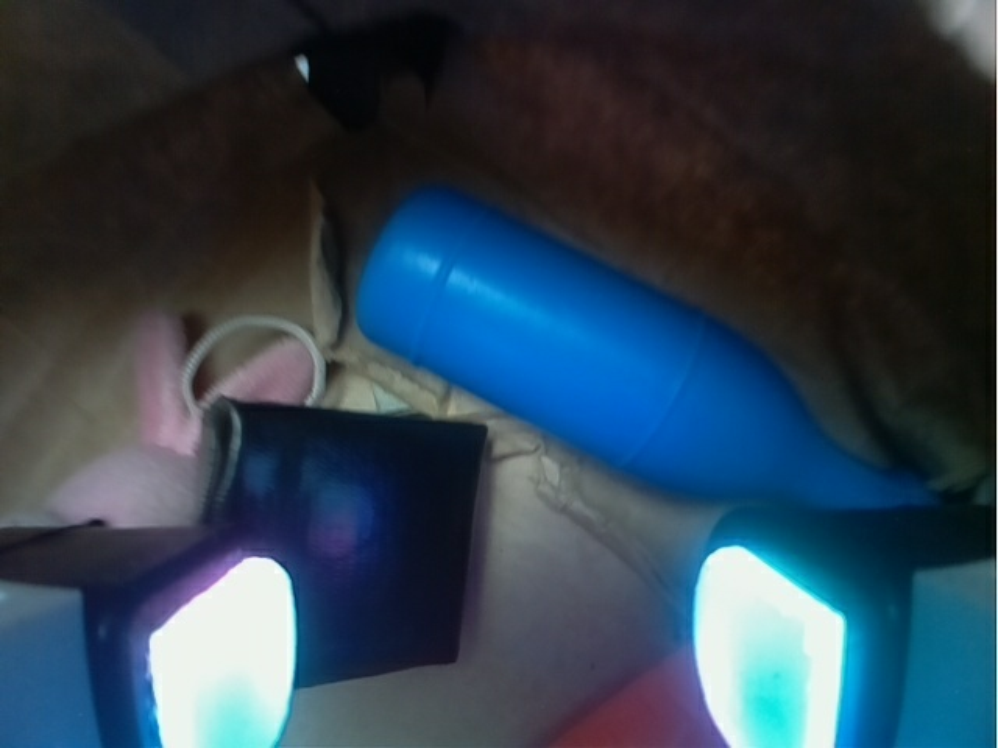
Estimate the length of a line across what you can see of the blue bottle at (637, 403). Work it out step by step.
Real size ~ 2.9 cm
Opposite edges: (608, 461), (688, 307)
Size in pixels = sqrt((688 - 608)**2 + (461 - 307)**2) = 174 px
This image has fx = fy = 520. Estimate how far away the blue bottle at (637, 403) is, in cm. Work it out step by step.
Distance = focal length * real size / size in pixels = 520 * 2.9 / 174 = 8.7 cm
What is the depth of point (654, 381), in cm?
8.2
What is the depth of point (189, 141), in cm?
11.0
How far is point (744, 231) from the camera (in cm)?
10.4
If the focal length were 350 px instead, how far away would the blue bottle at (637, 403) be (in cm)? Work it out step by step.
Distance = focal length * real size / size in pixels = 350 * 2.9 / 174 = 5.8 cm
